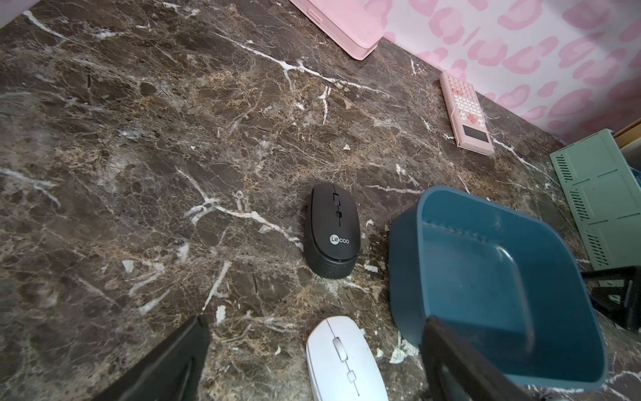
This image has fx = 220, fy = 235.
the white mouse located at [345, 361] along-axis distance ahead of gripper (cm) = 4.7
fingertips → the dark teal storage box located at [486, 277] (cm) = 31.3
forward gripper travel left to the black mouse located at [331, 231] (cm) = 12.1
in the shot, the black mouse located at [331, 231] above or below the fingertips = above
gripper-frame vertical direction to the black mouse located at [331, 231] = down
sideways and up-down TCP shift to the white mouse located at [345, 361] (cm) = 2.6 to the right, 10.7 down
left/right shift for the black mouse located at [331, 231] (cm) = 1.8 to the right
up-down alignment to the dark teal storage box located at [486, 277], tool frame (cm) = 13.5 down
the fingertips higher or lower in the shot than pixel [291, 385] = higher
